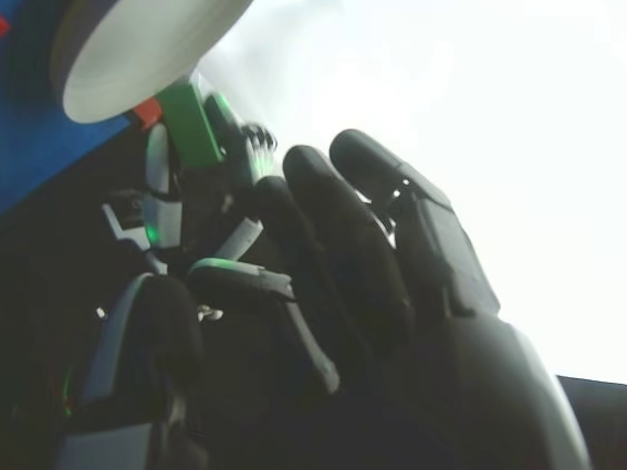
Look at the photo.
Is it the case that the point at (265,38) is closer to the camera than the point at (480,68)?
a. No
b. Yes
a. No
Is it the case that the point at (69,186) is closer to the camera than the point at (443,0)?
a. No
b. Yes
a. No
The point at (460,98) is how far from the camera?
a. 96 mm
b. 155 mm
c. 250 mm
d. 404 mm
d. 404 mm
